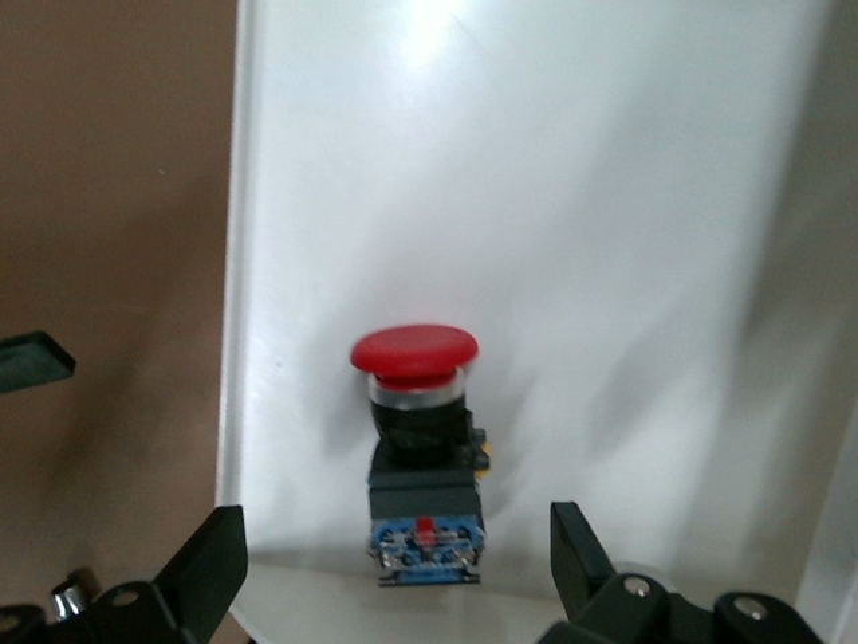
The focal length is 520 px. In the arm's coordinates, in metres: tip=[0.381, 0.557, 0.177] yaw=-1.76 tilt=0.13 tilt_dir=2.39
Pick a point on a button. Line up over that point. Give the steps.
Button: pixel (418, 430)
Where the gripper would land: (419, 409)
Gap right in the picture ~ -0.001 m
Gap up in the picture ~ -0.010 m
Picture right, in the arm's axes = (cos(yaw), sin(yaw)) = (cos(-1.76), sin(-1.76)) = (-0.188, -0.982)
Picture up, in the arm's axes = (-sin(yaw), cos(yaw)) = (0.982, -0.188)
Move = gap right * picture right + gap up * picture up = -0.001 * (-0.188, -0.982) + (-0.010) * (0.982, -0.188) = (-0.010, 0.003) m
New position = tip + move = (0.381, 0.557) + (-0.010, 0.003) = (0.371, 0.560) m
Length of the move = sqrt((-0.010)**2 + 0.003**2) = 0.010 m
Lined up before moving (within 0.02 m)? 0.010 < 0.02, so yes
